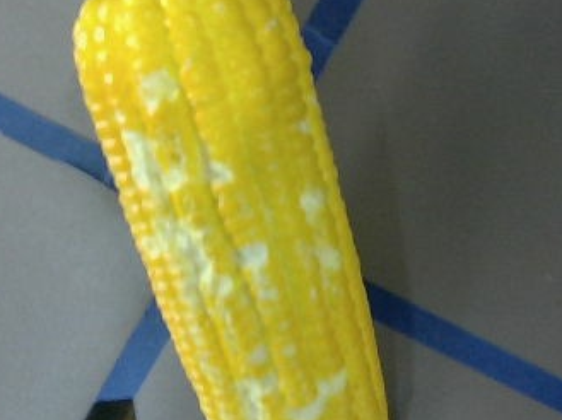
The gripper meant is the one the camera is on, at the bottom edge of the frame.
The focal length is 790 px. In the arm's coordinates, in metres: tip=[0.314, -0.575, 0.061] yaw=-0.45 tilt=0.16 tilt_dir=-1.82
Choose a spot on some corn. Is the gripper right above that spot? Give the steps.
Corn: pixel (190, 53)
Going straight down, the gripper lands at: (359, 338)
Offset right in the picture ≈ -0.034 m
Offset up in the picture ≈ 0.071 m
Picture right, in the arm's axes = (cos(yaw), sin(yaw)) = (cos(-0.45), sin(-0.45)) = (0.900, -0.435)
Picture up, in the arm's axes = (-sin(yaw), cos(yaw)) = (0.435, 0.900)
Move = offset right × picture right + offset up × picture up = -0.034 × (0.900, -0.435) + 0.071 × (0.435, 0.900) = (0.000, 0.079) m
Goal = tip + move = (0.314, -0.575) + (0.000, 0.079) = (0.314, -0.496) m
Length of the move = √(0.000² + 0.079²) = 0.079 m
Lined up (within 0.02 m)? 0.079 ≥ 0.02, so no
